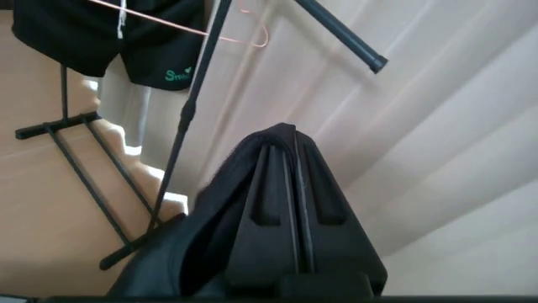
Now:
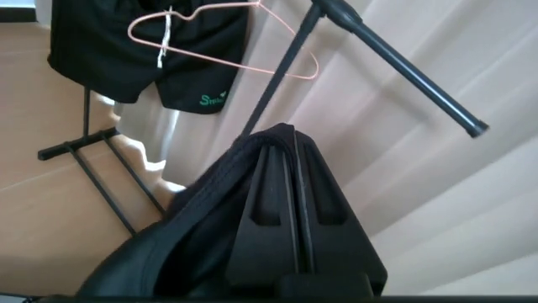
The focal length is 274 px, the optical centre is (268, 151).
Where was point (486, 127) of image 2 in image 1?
[386, 61]
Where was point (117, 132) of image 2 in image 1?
[98, 116]
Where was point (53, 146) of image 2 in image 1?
[32, 126]
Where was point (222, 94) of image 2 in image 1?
[187, 70]
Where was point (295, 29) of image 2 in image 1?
out of view
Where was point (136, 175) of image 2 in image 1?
[115, 158]
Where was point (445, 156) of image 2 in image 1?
[384, 118]
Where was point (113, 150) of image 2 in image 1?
[93, 133]
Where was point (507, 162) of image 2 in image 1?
[438, 120]
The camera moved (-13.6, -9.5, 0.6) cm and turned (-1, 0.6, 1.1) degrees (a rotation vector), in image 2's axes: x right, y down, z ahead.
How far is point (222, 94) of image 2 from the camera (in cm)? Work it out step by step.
Same point in image 1: (187, 70)
Lens distortion: small
Without the rotation = (187, 70) rotated by (1, -0.6, -1.1) degrees = (182, 66)
Disparity in x = 182 − 222 = -40 px
Pixels from centre = 182 − 268 = -86 px
Depth = (focal length × move right − pixels from centre × move ahead) / disparity = (274 × (-13.6) − (-86) × 0.6) / (-40) = (-3726.4 − (-51.6)) / (-40) = -3674.8 / (-40) = 91.9 cm
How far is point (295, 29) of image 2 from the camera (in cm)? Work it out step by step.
Same point in image 1: out of view, so can't triangulate
Depth by eye ≈ 70.3 cm
